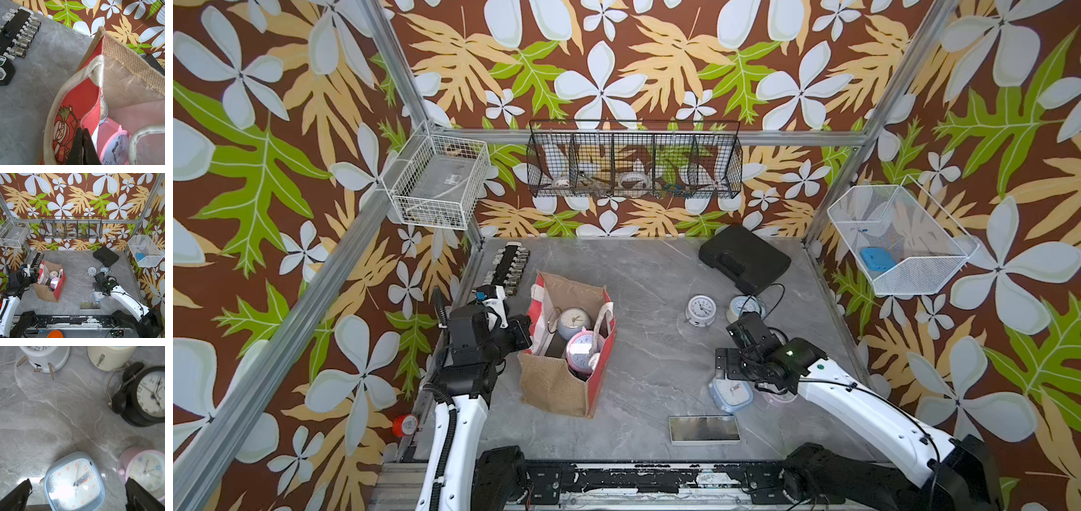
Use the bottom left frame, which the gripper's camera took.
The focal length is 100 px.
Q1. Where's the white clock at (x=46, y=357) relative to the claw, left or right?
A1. Going by the photo, left.

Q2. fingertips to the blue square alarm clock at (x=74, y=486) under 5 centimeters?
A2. No.

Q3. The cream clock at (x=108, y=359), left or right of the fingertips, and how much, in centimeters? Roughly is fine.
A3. Roughly 5 centimeters to the right for the cream clock at (x=108, y=359).

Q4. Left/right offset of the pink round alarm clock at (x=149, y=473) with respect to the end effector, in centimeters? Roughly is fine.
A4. Approximately 13 centimeters to the right.

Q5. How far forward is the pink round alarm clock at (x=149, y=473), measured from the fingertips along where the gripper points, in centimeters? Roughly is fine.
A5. 6 centimeters from the fingertips.

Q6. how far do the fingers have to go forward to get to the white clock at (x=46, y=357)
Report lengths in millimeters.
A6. I'd say 126 millimeters.

